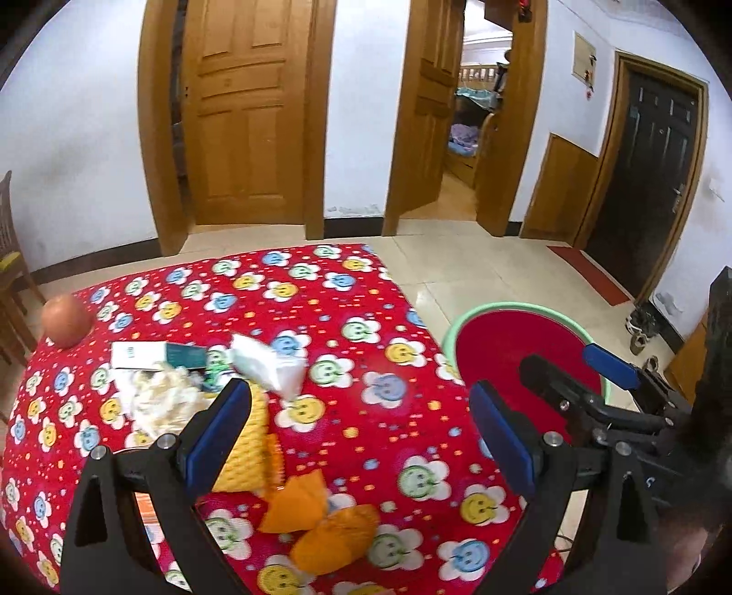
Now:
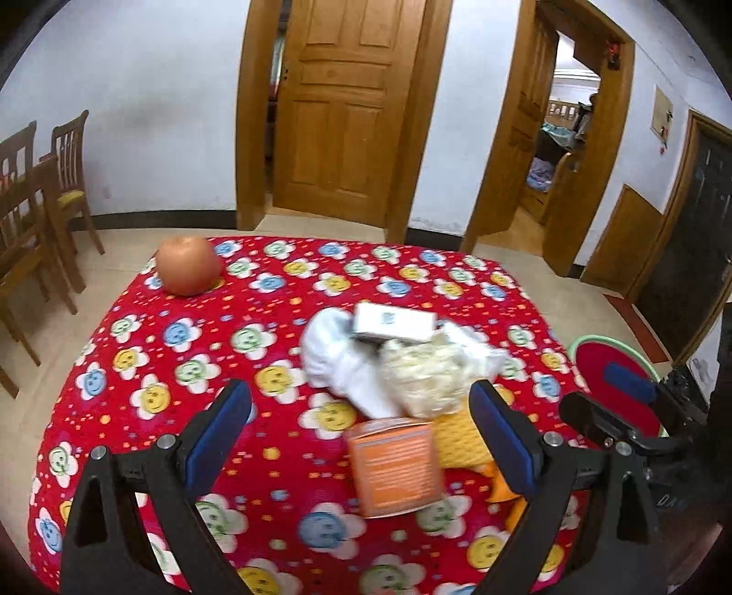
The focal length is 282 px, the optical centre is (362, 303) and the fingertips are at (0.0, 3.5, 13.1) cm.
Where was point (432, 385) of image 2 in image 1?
[147, 413]
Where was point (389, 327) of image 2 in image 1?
[131, 361]
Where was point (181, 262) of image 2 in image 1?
[56, 322]
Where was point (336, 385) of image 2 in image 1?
[127, 412]
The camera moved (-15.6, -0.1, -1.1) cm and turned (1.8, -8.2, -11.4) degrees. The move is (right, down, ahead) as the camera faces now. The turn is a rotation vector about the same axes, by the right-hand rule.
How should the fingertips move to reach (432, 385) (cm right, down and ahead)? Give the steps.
Same point in image 1: (147, 413)
Lens distortion: too large to triangulate
Depth ≈ 14.5 cm
Right of the camera ≈ 3.8 cm
Down from the camera ≈ 4.4 cm
From the fingertips = (right, down, depth) − fingertips = (3.8, 4.4, 14.5) − (0.0, 3.5, 13.1) = (3.8, 0.9, 1.4) cm
Between the fingers? maybe
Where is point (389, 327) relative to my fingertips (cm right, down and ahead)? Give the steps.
Same point in image 1: (131, 361)
Lens distortion: too large to triangulate
Depth ≈ 17.0 cm
Right of the camera = (x − centre x) × depth / focal length = (389 − 362) × 17.0 / 282 = 1.6 cm
Down from the camera = (y − centre y) × depth / focal length = (327 − 303) × 17.0 / 282 = 1.4 cm
From the fingertips = (right, down, depth) − fingertips = (1.6, 1.4, 17.0) − (0.0, 3.5, 13.1) = (1.6, -2.1, 3.9) cm
Between the fingers? no
